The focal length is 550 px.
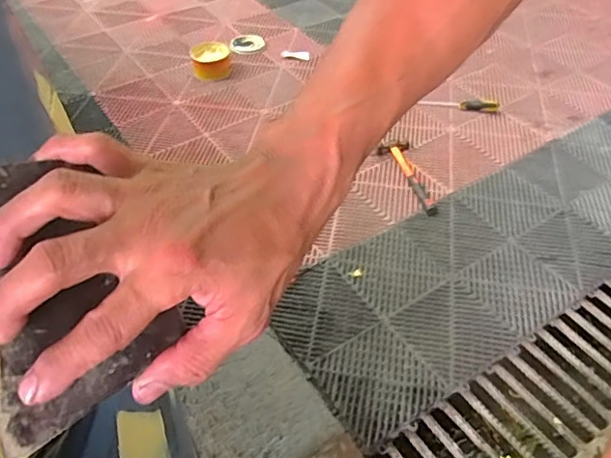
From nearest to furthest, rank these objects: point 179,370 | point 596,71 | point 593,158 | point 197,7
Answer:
point 179,370, point 593,158, point 596,71, point 197,7

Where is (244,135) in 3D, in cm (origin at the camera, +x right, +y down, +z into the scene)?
(-18.0, -27.3, 162.3)

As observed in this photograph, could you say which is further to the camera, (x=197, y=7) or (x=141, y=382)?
(x=197, y=7)

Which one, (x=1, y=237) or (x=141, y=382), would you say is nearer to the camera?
(x=1, y=237)

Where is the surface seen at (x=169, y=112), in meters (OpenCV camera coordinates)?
(-0.417, -0.358, 1.704)

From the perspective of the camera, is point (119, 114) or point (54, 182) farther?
point (119, 114)

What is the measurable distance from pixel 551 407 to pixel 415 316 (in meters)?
0.310

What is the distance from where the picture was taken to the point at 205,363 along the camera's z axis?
11.14 inches

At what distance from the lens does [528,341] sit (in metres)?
1.146

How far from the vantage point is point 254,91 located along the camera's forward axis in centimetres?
176.8

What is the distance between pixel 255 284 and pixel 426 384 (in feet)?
2.877

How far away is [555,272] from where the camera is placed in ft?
4.137

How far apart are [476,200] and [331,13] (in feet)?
3.603

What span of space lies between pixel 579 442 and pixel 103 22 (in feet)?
6.792

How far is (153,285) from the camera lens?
25.5cm

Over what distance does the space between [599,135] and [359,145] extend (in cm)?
157.9

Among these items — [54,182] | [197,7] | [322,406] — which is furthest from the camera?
[197,7]

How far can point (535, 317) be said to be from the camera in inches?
46.48

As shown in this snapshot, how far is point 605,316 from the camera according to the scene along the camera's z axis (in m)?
1.228

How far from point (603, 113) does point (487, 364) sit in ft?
3.380

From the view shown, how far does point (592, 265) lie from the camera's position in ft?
4.209

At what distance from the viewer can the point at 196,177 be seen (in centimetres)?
28.9

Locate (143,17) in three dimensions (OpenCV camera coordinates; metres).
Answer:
(-0.629, -0.820, 2.154)
